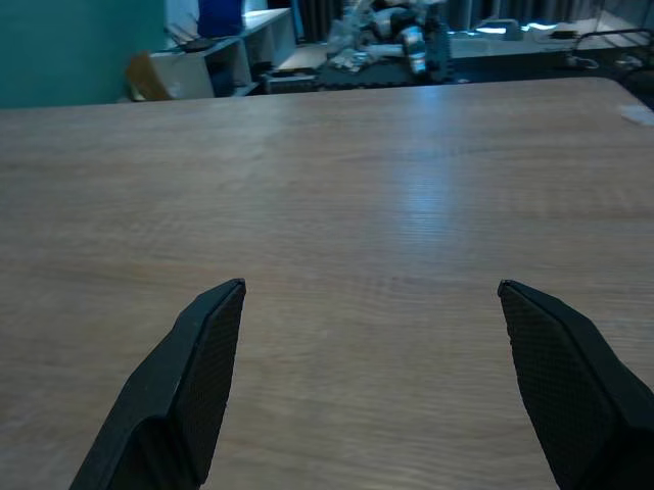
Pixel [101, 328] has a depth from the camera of 269 mm.
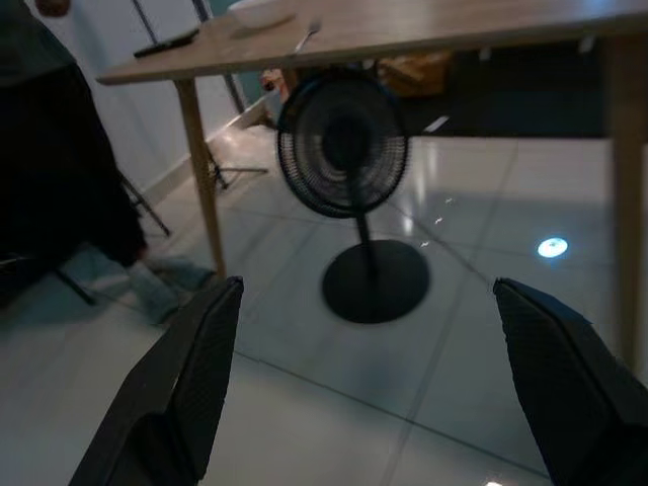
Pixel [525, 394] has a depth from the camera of 99 mm.
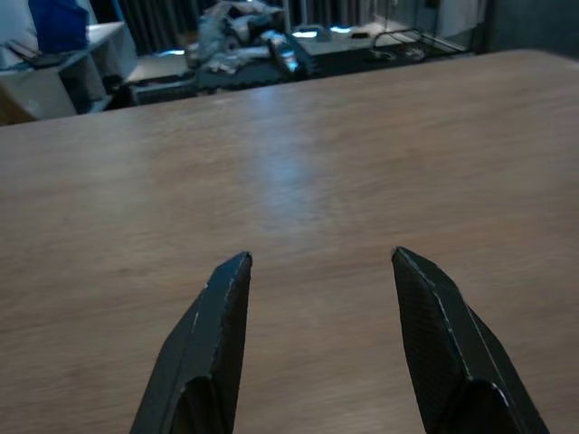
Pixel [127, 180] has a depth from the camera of 398 mm.
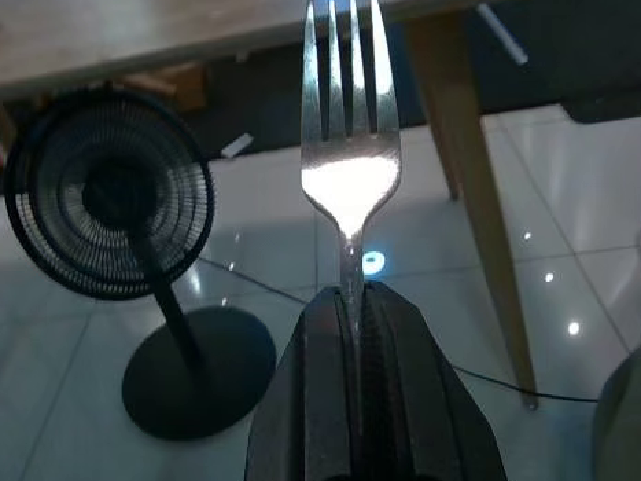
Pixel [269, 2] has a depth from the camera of 601 mm.
